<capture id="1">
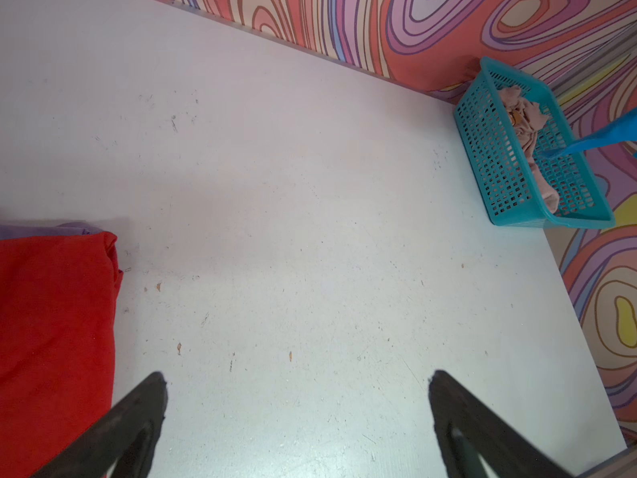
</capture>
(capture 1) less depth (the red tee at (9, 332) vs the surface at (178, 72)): The red tee at (9, 332)
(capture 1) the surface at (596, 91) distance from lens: 66.8 centimetres
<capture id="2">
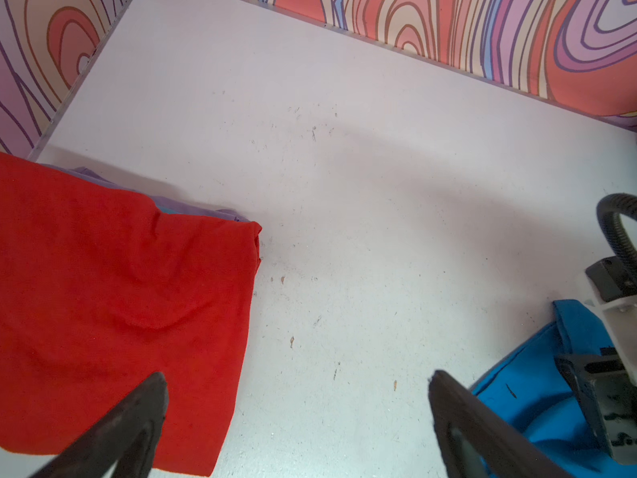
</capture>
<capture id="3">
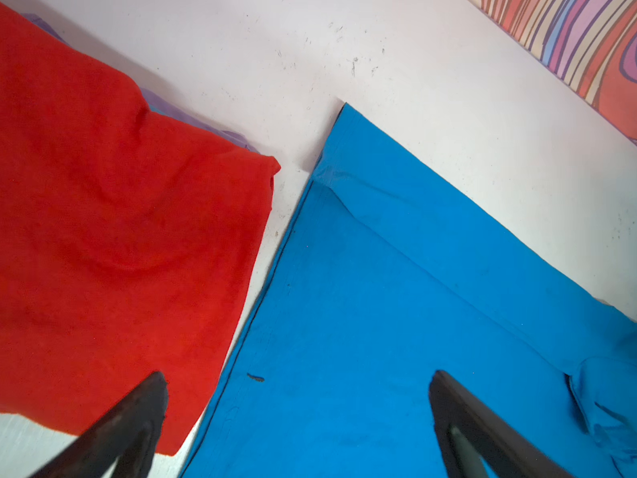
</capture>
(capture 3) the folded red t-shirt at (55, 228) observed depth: 13.3 centimetres
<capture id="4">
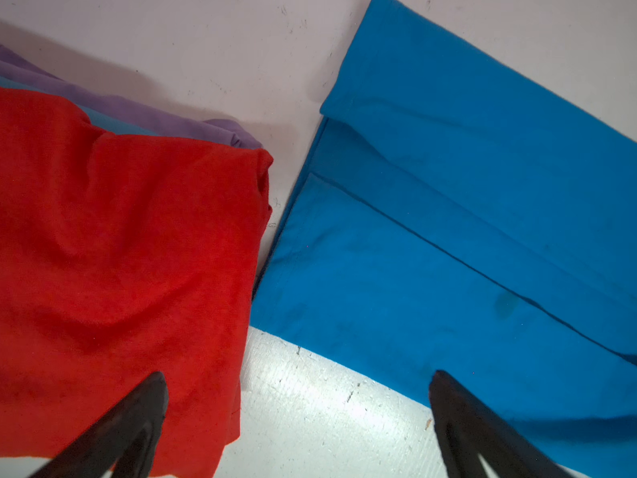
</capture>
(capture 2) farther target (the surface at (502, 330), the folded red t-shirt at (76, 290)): The surface at (502, 330)
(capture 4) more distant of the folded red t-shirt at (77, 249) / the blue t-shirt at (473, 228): The blue t-shirt
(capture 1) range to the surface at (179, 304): 27.9 centimetres
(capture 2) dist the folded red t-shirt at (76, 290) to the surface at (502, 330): 45.2 centimetres
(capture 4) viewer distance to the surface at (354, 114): 20.7 centimetres
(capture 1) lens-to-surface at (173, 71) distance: 36.3 centimetres
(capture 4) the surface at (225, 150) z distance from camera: 15.9 centimetres
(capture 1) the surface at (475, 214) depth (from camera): 57.3 centimetres
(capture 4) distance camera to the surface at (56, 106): 13.1 centimetres
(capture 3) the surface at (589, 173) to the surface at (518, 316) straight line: 27.9 centimetres
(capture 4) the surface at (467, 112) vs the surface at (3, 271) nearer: The surface at (3, 271)
